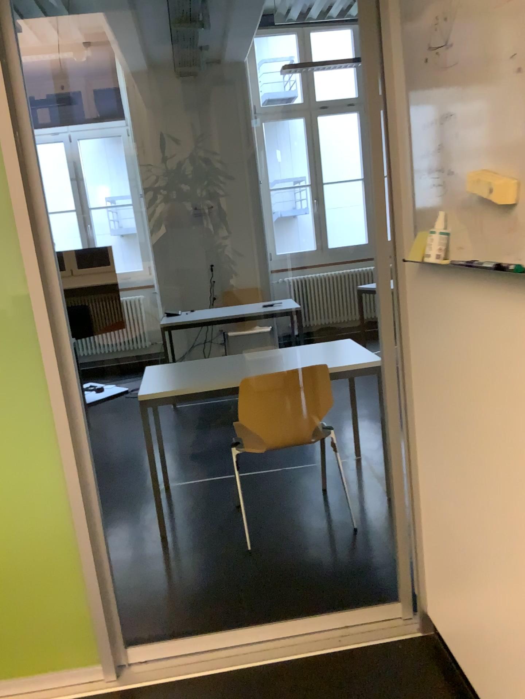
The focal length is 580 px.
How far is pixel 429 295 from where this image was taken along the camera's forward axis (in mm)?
1636

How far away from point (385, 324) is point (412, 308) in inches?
6.2

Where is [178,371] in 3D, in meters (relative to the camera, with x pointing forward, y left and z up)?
(2.98, 0.43, -0.15)

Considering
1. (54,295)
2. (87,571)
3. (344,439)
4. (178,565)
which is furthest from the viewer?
(344,439)

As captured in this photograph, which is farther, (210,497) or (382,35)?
(210,497)

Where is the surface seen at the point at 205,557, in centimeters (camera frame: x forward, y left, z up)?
(262, 25, -97)

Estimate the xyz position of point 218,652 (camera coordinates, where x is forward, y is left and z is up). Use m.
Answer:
(1.99, 0.15, -1.06)

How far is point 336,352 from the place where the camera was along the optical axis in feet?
9.55

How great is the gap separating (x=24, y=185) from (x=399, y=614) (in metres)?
1.86

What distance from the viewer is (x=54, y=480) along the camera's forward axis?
1.82 metres

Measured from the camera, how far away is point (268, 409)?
257 cm

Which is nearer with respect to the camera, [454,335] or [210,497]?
[454,335]

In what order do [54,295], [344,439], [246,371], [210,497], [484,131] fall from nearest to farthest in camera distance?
[484,131] < [54,295] < [246,371] < [210,497] < [344,439]

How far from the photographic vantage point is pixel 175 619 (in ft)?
7.17

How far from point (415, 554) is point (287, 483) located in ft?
4.31

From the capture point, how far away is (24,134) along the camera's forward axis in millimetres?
1662

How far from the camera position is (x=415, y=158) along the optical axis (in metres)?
1.56

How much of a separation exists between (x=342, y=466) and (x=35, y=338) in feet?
7.01

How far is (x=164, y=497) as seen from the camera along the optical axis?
10.6 ft

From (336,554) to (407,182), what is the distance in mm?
1630

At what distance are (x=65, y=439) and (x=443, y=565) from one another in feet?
3.98

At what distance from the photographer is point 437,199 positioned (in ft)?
4.68
